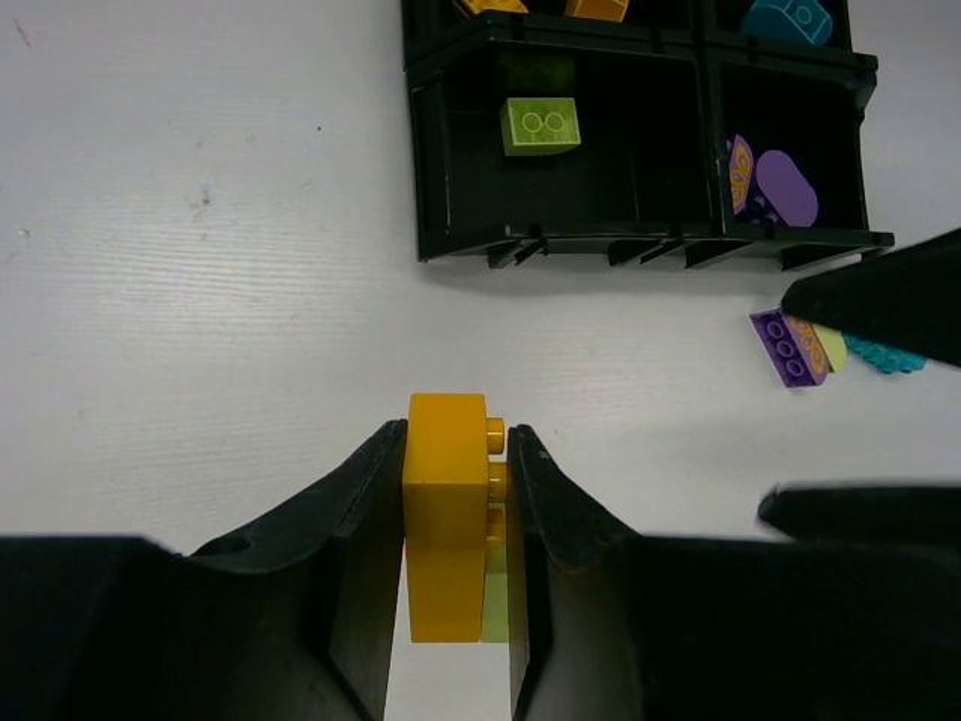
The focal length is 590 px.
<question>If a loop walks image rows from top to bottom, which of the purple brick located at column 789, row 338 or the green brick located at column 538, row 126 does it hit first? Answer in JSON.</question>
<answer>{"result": "the green brick"}</answer>
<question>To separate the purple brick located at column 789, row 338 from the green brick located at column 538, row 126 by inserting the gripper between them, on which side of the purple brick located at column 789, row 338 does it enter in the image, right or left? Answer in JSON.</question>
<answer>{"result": "left"}</answer>
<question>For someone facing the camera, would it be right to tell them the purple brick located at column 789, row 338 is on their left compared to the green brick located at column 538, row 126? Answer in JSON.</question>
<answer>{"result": "yes"}</answer>
